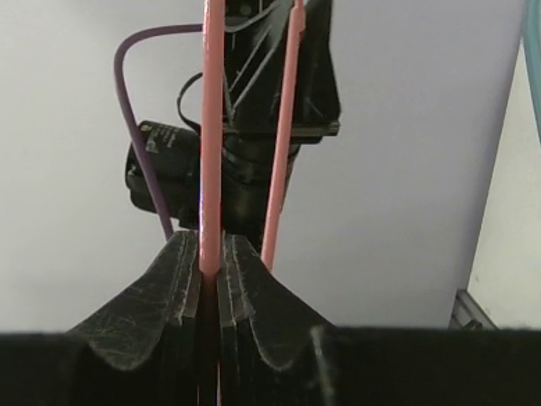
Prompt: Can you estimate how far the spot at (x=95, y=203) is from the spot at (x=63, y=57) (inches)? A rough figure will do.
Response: 9

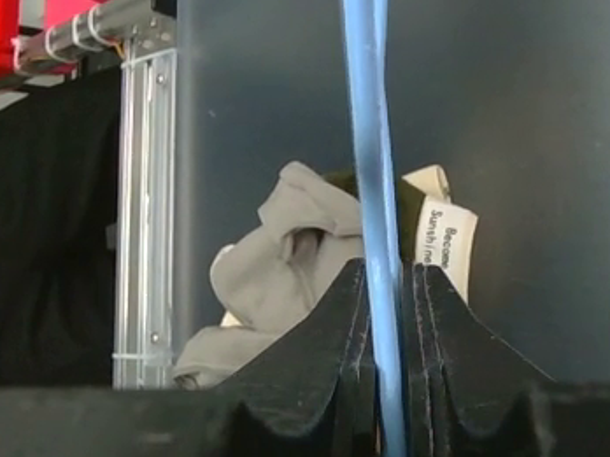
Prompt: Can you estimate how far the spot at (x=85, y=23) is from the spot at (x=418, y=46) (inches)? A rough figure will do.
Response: 16

